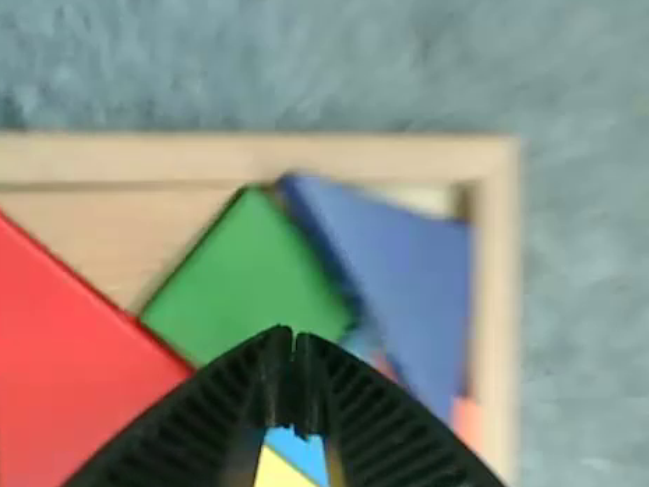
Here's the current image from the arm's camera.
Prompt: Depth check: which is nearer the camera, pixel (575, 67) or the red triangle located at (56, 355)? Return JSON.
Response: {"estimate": "red triangle located at (56, 355)"}

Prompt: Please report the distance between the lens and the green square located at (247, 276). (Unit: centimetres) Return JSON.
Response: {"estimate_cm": 13.8}

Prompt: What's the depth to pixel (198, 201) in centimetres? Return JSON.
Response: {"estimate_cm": 13.9}

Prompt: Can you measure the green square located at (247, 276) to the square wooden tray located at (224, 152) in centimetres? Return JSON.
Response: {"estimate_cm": 2.8}

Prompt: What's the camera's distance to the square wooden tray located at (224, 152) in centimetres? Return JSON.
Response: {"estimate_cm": 13.7}

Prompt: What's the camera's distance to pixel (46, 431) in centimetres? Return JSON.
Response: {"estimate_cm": 13.0}

